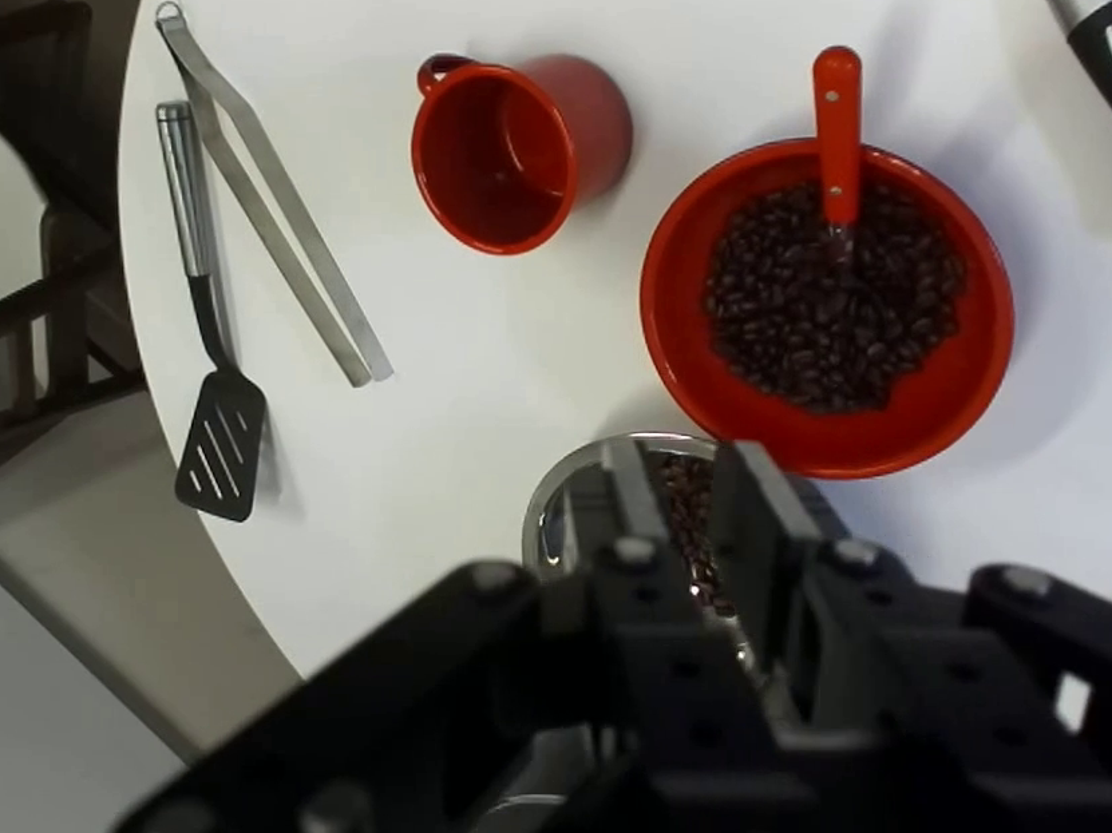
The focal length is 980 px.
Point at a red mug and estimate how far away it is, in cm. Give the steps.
Pixel: (519, 141)
Endpoints: (412, 153), (629, 155)
Size in pixels = sqrt((629 - 412)**2 + (155 - 153)**2) = 217 px
Physical size ~ 11.2 cm
Depth = focal length * physical size / size in pixels = 980 * 11.2 / 217 = 50.6 cm
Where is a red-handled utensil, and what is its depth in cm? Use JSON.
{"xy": [835, 64], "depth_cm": 38.0}
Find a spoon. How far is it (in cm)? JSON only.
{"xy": [1108, 14], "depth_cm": 37.3}
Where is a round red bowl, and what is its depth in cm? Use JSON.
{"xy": [877, 441], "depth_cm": 49.8}
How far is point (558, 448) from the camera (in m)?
0.641
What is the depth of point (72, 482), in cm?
172.8
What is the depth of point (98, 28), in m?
1.918
